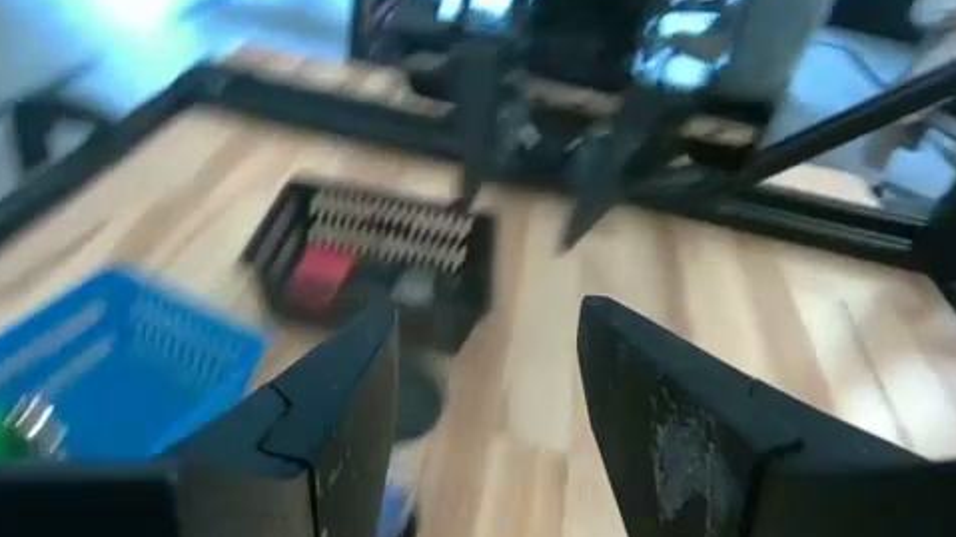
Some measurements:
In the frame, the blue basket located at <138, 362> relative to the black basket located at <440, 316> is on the left.
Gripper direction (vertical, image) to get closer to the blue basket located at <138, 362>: down.
